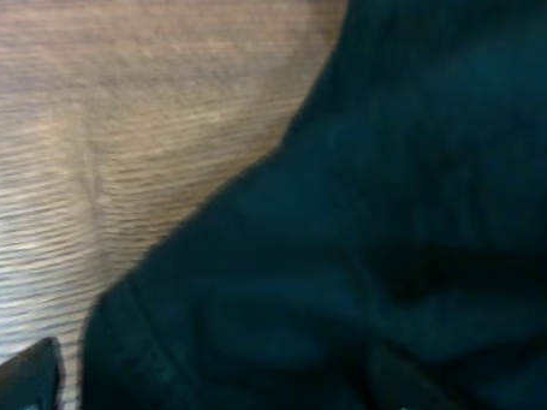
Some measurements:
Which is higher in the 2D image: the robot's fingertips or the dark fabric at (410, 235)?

The dark fabric at (410, 235).

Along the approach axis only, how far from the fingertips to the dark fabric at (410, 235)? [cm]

5.3 centimetres.

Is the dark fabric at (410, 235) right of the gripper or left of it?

Right.

